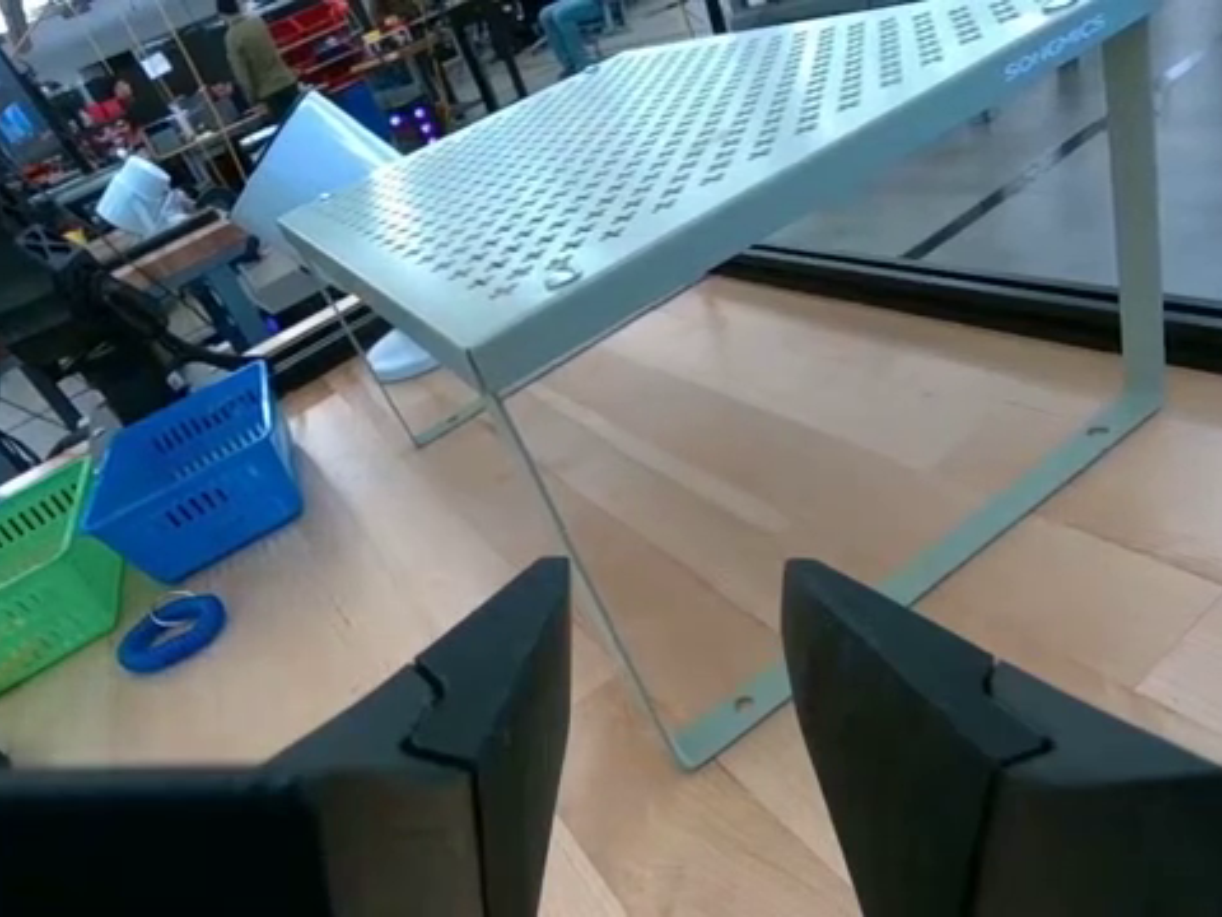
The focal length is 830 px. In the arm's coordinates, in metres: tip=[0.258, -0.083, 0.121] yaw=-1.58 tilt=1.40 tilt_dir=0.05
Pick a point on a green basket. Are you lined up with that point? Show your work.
Green basket: pixel (6, 597)
Spot straight below the gripper: below the picture
Error right in the picture ~ -0.370 m
Error up in the picture ~ 0.237 m
Picture right, in the arm's axes = (cos(yaw), sin(yaw)) = (cos(-1.58), sin(-1.58)) = (-0.009, -1.000)
Picture up, in the arm's axes = (-sin(yaw), cos(yaw)) = (1.000, -0.009)
Move = error right * picture right + error up * picture up = -0.370 * (-0.009, -1.000) + 0.237 * (1.000, -0.009) = (0.240, 0.368) m
Target = tip + move = (0.258, -0.083) + (0.240, 0.368) = (0.498, 0.285) m
Length of the move = sqrt(0.240**2 + 0.368**2) = 0.439 m
Lined up (within 0.02 m)? 0.439 >= 0.02, so no
